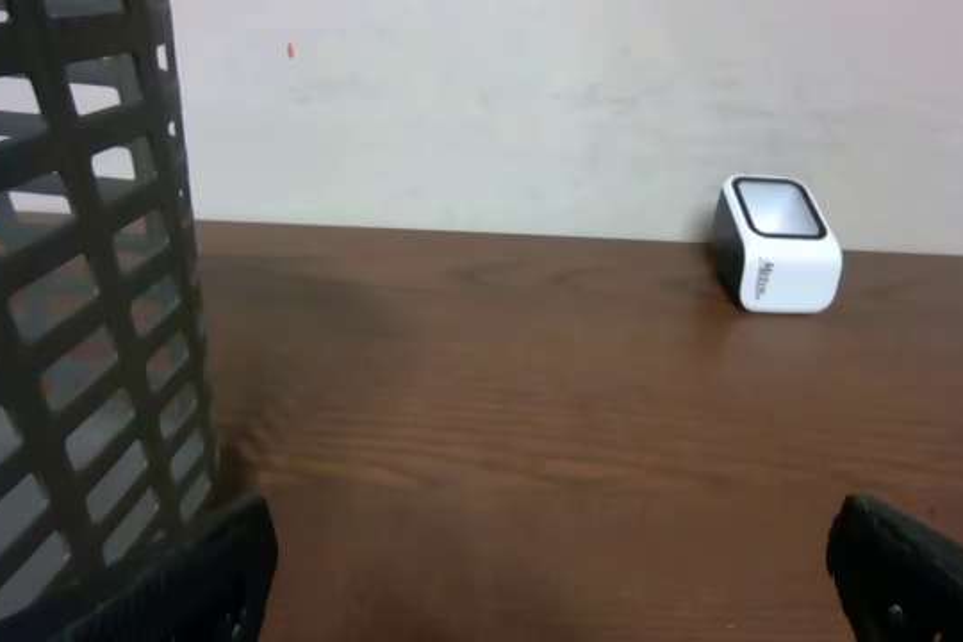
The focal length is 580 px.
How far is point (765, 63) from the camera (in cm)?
52.8
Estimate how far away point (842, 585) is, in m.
0.09
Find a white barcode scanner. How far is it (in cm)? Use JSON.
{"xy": [778, 252], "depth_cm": 47.1}
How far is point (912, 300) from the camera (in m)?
0.54
